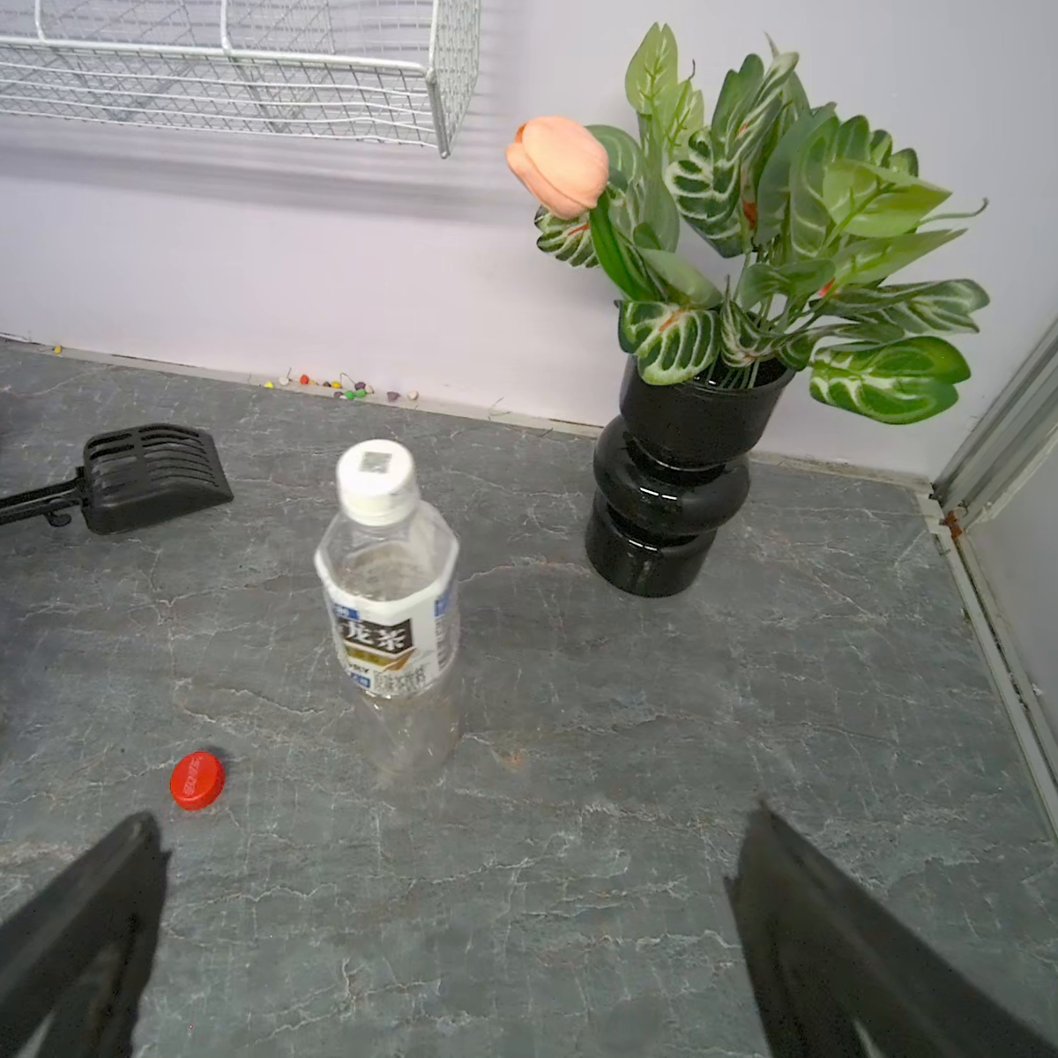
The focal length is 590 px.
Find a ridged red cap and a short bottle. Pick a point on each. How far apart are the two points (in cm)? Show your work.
Ridged red cap: pixel (199, 780), depth: about 35.2 cm
Short bottle: pixel (390, 606), depth: about 24.0 cm
Difference across the image: about 16.8 cm
Depth difference = 35.2 - 24.0 = 11.2 cm
Straight-line distance = sqrt(difference across the image^2 + depth difference^2) = sqrt(16.8^2 + 11.2^2) = 20.2 cm
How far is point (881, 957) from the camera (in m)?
0.068
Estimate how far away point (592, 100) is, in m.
0.411
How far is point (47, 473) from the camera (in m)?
0.538
